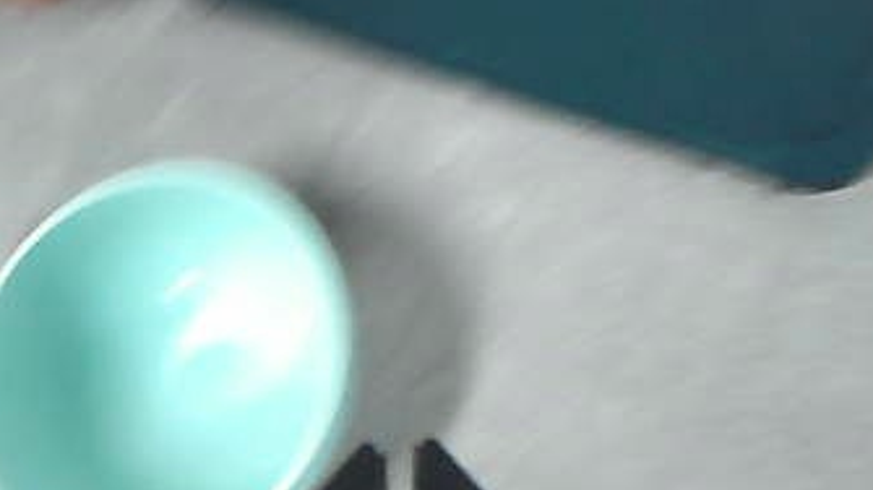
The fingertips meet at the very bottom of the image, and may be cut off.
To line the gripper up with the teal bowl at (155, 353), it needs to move 8 cm to the left.
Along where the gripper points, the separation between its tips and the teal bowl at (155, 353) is 24 cm.
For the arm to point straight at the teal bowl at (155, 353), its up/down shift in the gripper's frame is 12 cm down.
